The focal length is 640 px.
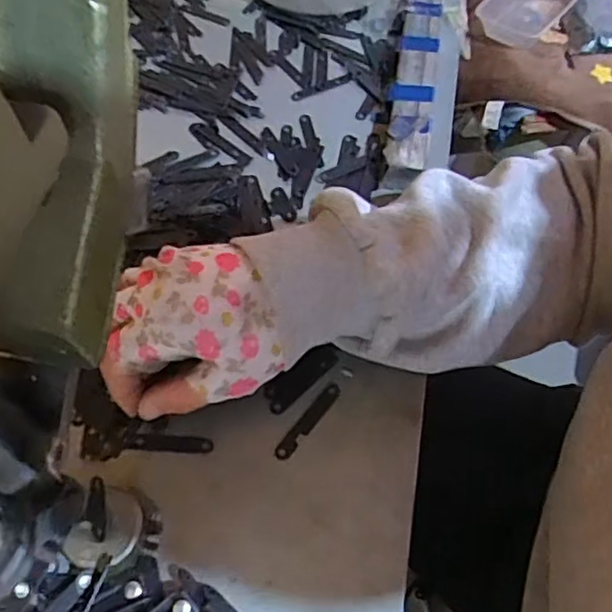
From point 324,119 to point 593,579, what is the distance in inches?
13.60

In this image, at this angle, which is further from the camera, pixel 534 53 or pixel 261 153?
pixel 534 53

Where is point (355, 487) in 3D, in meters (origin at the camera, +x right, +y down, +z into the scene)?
(0.026, 0.094, 0.335)

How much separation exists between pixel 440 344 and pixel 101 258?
0.222 m

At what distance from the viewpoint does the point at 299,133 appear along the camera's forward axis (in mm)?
471

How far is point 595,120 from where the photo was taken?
90.9cm

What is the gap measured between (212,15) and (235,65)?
74 mm

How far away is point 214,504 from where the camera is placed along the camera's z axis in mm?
337

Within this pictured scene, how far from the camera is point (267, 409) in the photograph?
36.3 centimetres

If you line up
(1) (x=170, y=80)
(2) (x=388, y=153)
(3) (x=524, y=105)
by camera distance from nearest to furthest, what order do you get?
(2) (x=388, y=153) < (1) (x=170, y=80) < (3) (x=524, y=105)

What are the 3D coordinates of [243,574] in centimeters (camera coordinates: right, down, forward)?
(-3.1, 13.3, 32.0)

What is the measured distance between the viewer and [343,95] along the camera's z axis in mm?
494

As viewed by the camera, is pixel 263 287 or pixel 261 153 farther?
pixel 261 153

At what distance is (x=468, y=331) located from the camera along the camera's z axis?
35.2cm

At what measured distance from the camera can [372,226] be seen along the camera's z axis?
336 mm

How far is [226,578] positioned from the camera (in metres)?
0.320

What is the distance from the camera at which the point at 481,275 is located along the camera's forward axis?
33.1 centimetres

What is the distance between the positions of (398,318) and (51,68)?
205 millimetres

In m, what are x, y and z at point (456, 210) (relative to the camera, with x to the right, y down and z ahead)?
(0.085, -0.053, 0.359)

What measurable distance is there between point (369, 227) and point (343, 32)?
278 mm

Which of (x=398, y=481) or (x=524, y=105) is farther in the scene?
(x=524, y=105)

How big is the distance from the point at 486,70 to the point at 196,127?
2.111 feet

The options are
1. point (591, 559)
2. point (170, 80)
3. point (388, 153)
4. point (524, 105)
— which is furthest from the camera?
point (524, 105)
